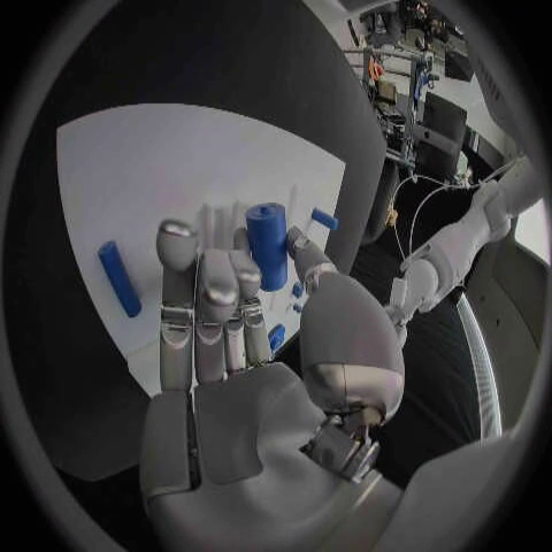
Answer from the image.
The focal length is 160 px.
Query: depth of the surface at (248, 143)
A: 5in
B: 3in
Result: A: 5in
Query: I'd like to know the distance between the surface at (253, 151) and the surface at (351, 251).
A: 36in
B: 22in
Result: B: 22in
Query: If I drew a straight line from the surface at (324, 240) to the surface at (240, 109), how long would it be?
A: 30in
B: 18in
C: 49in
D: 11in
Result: D: 11in
